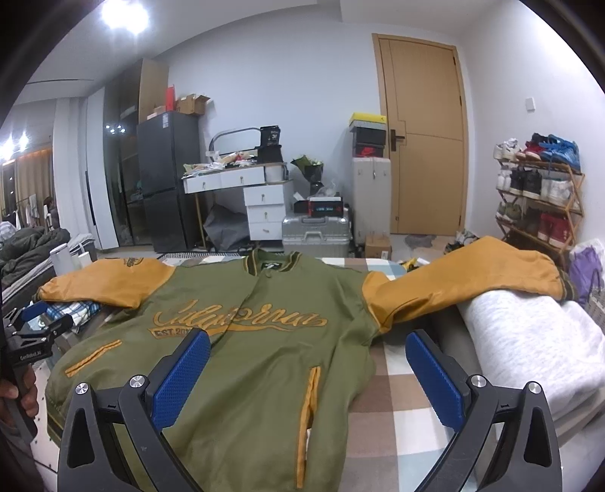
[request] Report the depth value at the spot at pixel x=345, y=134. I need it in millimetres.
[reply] 1847 mm
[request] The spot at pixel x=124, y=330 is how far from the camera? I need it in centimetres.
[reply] 29.4 cm
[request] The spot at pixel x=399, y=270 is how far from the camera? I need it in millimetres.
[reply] 546 mm
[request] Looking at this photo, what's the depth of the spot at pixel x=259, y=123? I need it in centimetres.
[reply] 189.6 cm
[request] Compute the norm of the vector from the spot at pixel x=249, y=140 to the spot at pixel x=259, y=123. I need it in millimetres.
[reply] 198 mm
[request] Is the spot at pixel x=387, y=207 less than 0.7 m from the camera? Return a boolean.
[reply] false
